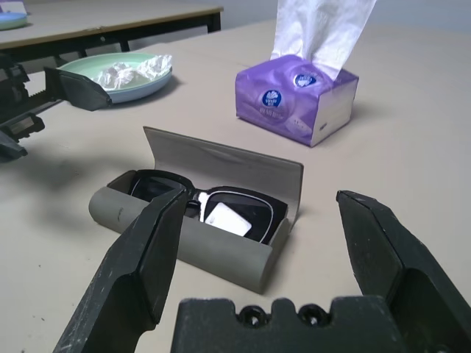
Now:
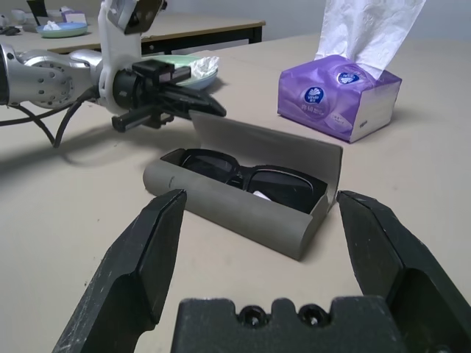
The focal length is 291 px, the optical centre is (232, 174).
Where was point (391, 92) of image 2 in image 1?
[349, 91]
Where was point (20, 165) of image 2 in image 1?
out of view
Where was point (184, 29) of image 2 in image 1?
[137, 19]
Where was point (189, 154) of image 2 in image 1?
[139, 177]
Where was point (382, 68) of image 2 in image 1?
[338, 68]
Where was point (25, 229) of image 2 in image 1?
out of view
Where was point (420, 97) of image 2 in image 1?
[377, 90]
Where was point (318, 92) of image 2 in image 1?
[275, 95]
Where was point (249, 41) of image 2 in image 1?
[208, 29]
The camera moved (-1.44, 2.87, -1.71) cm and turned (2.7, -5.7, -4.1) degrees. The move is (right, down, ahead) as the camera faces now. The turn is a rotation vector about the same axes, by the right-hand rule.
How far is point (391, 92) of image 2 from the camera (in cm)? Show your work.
In image 1: (349, 91)
Lens distortion: small
With the camera's turn undone = (349, 91) rotated by (-2.7, 5.7, 4.1) degrees = (388, 112)
Shift in y = 112 − 92 = 20 px
Pixels from centre = 112 − 174 = -62 px
Depth = (focal length × move down − pixels from centre × move ahead) / shift = (291 × 2.87 − (-62) × (-1.71)) / 20 = (835.17 − 106.02) / 20 = 729.15 / 20 = 36.5 cm
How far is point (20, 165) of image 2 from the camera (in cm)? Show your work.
In image 1: out of view, so can't triangulate
Depth by eye ≈ 30.4 cm
